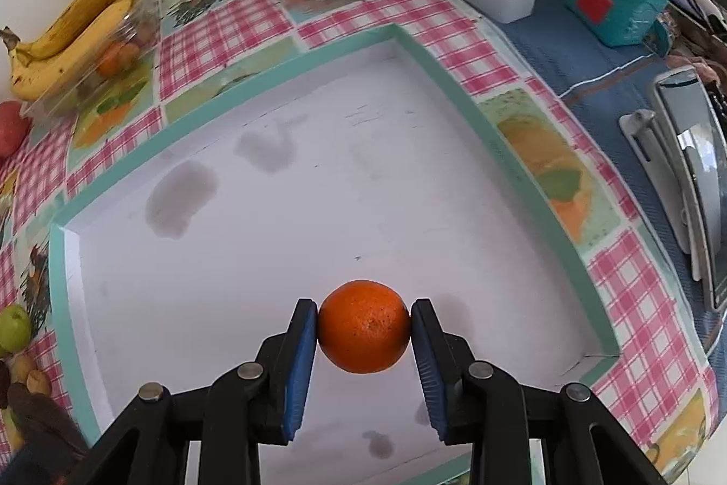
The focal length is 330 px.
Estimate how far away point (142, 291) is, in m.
0.17
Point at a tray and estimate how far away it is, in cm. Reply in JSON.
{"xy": [351, 160], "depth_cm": 18.2}
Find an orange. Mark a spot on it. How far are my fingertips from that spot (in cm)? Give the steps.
Where the fingertips would meet: pixel (363, 315), depth ≈ 12.9 cm
Orange: pixel (363, 321), depth ≈ 10.9 cm
Ahead = object depth - fingertip depth = 10.9 - 12.9 = -2.0 cm
Right of the fingertips ≈ 0.0 cm
Down from the fingertips ≈ -0.3 cm
Total distance = sqrt(ahead^2 + right^2 + down^2) = sqrt((-2.0)^2 + 0.0^2 + (-0.3)^2) = 2.0 cm
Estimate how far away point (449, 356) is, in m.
0.08
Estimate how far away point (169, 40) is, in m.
0.26
